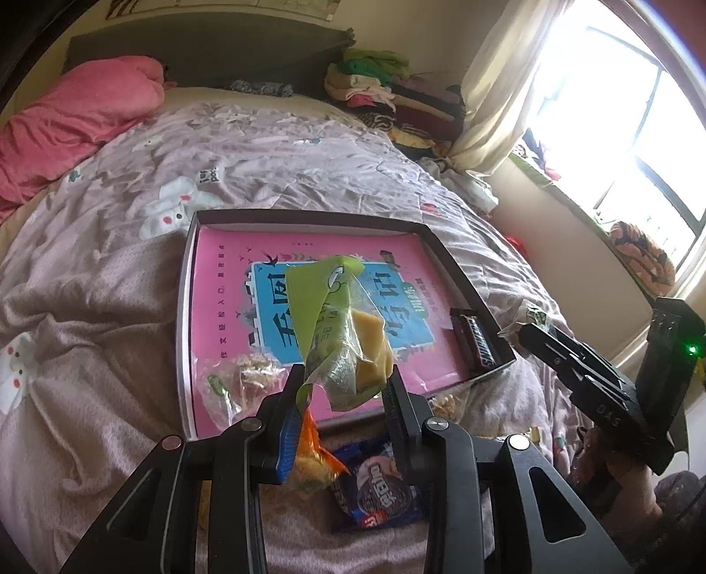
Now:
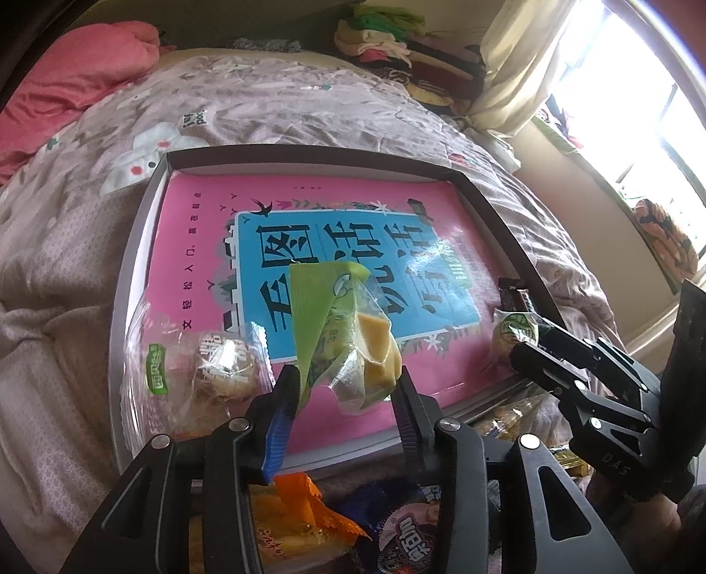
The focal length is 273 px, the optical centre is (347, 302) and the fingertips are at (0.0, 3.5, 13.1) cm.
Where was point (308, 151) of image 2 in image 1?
[302, 214]
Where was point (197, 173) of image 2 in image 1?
[220, 229]
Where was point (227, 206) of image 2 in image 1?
[244, 257]
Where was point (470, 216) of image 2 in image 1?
[431, 261]
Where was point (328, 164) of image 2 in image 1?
[317, 224]
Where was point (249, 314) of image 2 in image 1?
[266, 335]
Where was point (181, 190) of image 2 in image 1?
[208, 242]
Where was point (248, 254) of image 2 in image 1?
[263, 294]
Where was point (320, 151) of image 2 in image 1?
[312, 215]
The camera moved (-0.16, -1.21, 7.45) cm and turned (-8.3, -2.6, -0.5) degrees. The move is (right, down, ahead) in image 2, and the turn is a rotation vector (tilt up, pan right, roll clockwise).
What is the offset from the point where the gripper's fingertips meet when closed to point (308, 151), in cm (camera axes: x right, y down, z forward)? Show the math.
Match in image 1: (302, 214)
Lens distortion: too large to triangulate
Estimated depth ≈ 21.1 cm
Right of the camera ≈ -3.4 cm
Down from the camera ≈ -13.2 cm
Offset = (right, down, depth) - fingertips = (-3.4, -13.2, 21.1) - (0.0, 3.5, 13.1) = (-3.4, -16.7, 8.0) cm
Would closing now pinch that exact spot? no
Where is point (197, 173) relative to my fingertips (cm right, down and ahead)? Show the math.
Match in image 1: (220, 229)
Lens distortion: too large to triangulate
Estimated depth ≈ 18.4 cm
Right of the camera ≈ -12.4 cm
Down from the camera ≈ -10.7 cm
Offset = (right, down, depth) - fingertips = (-12.4, -10.7, 18.4) - (0.0, 3.5, 13.1) = (-12.4, -14.2, 5.3) cm
Would closing now pinch that exact spot? no
